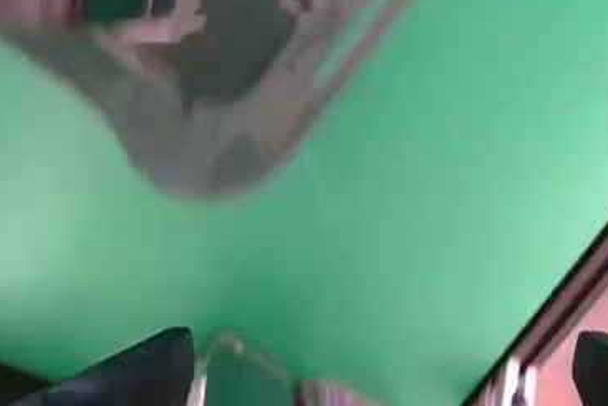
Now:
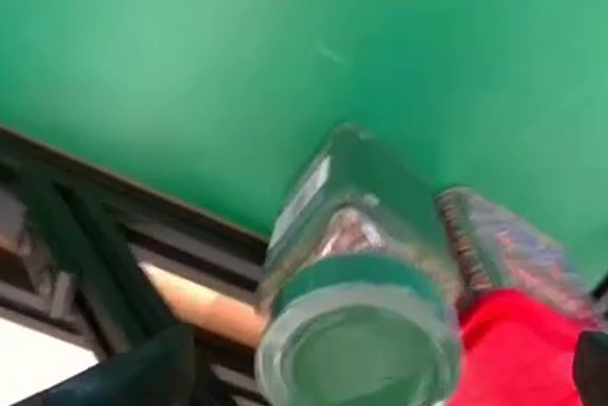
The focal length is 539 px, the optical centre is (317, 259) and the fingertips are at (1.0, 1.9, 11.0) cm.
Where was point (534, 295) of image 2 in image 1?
out of view
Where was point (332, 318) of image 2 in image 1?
out of view
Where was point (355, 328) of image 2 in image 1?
out of view
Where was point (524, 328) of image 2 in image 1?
out of view
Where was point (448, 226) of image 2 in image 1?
out of view
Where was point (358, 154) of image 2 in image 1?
[231, 377]
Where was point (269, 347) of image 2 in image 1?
out of view
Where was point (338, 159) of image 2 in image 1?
[214, 386]
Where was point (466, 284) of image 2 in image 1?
out of view
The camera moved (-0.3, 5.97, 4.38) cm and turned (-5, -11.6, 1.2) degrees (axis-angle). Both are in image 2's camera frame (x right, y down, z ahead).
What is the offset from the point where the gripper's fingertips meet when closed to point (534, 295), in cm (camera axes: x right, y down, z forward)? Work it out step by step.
Same point in image 1: out of view, so can't triangulate
Depth by eye: about 14.7 cm
Right of the camera = (x - centre x) * depth / focal length = (534 - 317) * 14.7 / 539 = 5.9 cm
Down from the camera = (y - centre y) * depth / focal length = (295 - 259) * 14.7 / 539 = 1.0 cm
Offset = (right, down, depth) - fingertips = (5.9, 1.0, 14.7) - (1.0, 1.9, 11.0) = (4.9, -0.9, 3.7) cm
If I closed now, would that point be between the fingertips? no
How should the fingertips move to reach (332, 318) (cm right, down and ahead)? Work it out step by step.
Same point in image 1: out of view, so can't triangulate
Depth by eye: about 11.1 cm
Right of the camera = (x - centre x) * depth / focal length = (332 - 317) * 11.1 / 539 = 0.3 cm
Down from the camera = (y - centre y) * depth / focal length = (318 - 259) * 11.1 / 539 = 1.2 cm
Offset = (right, down, depth) - fingertips = (0.3, 1.2, 11.1) - (1.0, 1.9, 11.0) = (-0.7, -0.7, 0.1) cm
If I closed now, would that point be between the fingertips? yes
